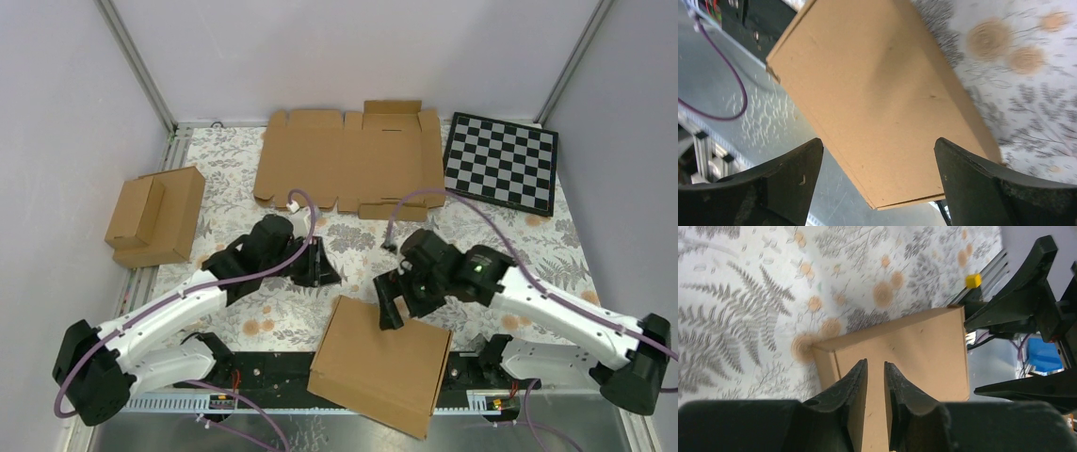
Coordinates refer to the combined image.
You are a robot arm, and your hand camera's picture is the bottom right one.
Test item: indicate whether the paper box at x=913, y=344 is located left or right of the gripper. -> right
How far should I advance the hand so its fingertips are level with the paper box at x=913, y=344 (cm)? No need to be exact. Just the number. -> 10
